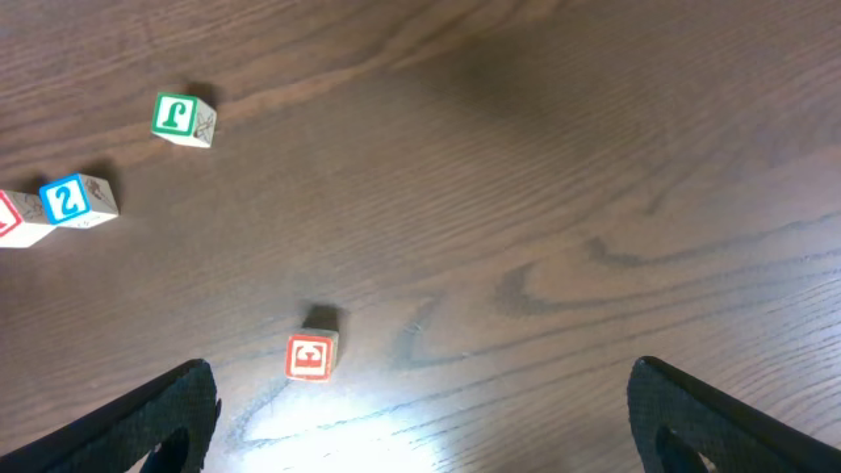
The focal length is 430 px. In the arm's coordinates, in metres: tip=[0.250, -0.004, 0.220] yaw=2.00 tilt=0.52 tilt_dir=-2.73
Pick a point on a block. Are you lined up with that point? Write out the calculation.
Block: pixel (76, 197)
Spot straight below the gripper: (414, 307)
Error right in the picture ≈ -0.238 m
Error up in the picture ≈ 0.076 m
Picture right, in the arm's axes = (cos(yaw), sin(yaw)) = (cos(2.00), sin(2.00)) = (-0.416, 0.909)
Picture up, in the arm's axes = (-sin(yaw), cos(yaw)) = (-0.909, -0.416)
Move = error right * picture right + error up * picture up = -0.238 * (-0.416, 0.909) + 0.076 * (-0.909, -0.416) = (0.030, -0.248) m
Target = tip + move = (0.250, -0.004) + (0.030, -0.248) = (0.280, -0.252) m
Length of the move = sqrt(0.030^2 + (-0.248)^2) = 0.250 m
Lined up (within 0.02 m)? 0.250 >= 0.02, so no
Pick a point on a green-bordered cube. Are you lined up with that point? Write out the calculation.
Green-bordered cube: pixel (185, 116)
Spot straight below the gripper: (414, 307)
Error right in the picture ≈ -0.164 m
Error up in the picture ≈ 0.135 m
Picture right, in the arm's axes = (cos(yaw), sin(yaw)) = (cos(2.00), sin(2.00)) = (-0.416, 0.909)
Picture up, in the arm's axes = (-sin(yaw), cos(yaw)) = (-0.909, -0.416)
Move = error right * picture right + error up * picture up = -0.164 * (-0.416, 0.909) + 0.135 * (-0.909, -0.416) = (-0.054, -0.205) m
Target = tip + move = (0.250, -0.004) + (-0.054, -0.205) = (0.196, -0.209) m
Length of the move = sqrt((-0.054)^2 + (-0.205)^2) = 0.212 m
Lined up (within 0.02 m)? 0.212 >= 0.02, so no
